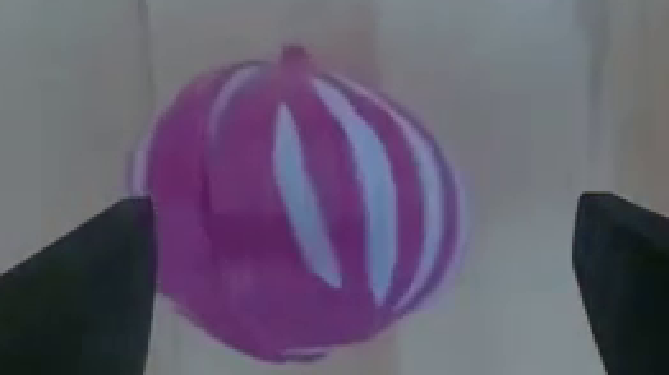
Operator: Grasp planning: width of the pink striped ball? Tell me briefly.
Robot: About 46 millimetres, judging by the image.
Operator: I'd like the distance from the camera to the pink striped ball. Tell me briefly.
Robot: I'd estimate 112 millimetres.
